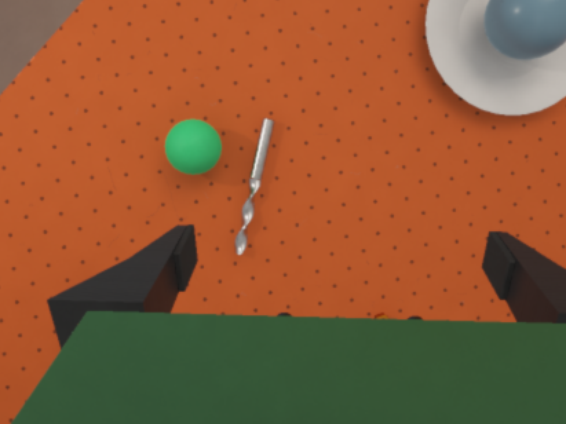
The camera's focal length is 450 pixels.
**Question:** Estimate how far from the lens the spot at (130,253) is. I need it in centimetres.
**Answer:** 37.7 centimetres

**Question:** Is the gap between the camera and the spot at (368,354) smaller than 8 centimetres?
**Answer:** nope

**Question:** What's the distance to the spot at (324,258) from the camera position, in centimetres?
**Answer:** 38.1 centimetres

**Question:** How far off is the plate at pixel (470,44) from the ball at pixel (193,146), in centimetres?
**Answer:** 24.5 centimetres

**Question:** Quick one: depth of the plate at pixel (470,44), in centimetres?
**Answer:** 36.4 centimetres

